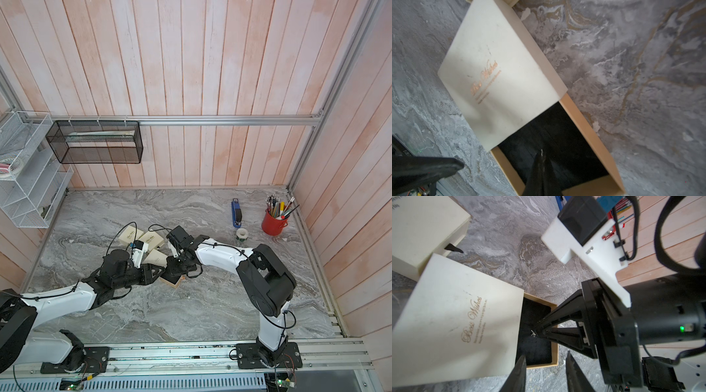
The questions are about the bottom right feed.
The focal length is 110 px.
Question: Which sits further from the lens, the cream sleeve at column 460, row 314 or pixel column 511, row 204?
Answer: pixel column 511, row 204

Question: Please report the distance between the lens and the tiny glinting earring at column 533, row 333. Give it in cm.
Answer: 15.6

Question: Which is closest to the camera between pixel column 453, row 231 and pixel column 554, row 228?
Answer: pixel column 554, row 228

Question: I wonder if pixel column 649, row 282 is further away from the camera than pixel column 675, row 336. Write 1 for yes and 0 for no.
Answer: 1

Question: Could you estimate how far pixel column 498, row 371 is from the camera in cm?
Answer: 10.3

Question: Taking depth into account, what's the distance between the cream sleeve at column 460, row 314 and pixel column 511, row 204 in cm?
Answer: 22.8

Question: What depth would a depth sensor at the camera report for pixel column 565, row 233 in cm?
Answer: 7.9

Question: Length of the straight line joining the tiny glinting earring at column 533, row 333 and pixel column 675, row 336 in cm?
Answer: 13.9

